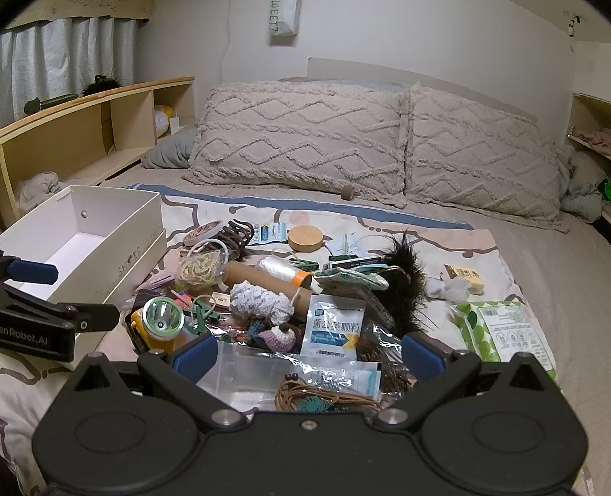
Input: Less than 0.17 metres from the camera: is that where the spot at pixel <165, 280> is?
Output: No.
Input: Where along the depth axis is the spot at pixel <160, 281>, counting from the camera (metres)?
Output: 0.365
Input: Where along the depth axis is the spot at pixel <482, 478>, counting from the camera (metres)?
Output: 0.033
Input: From this vantage point, how far off is the spot at pixel <91, 243> (metres)?
Output: 0.442
Input: Tell me how far into the scene the spot at pixel <481, 161> sits, measured from the camera. [metres]
Output: 0.707
Input: depth from camera for the spot at pixel <482, 385>
[metres]
Output: 0.076
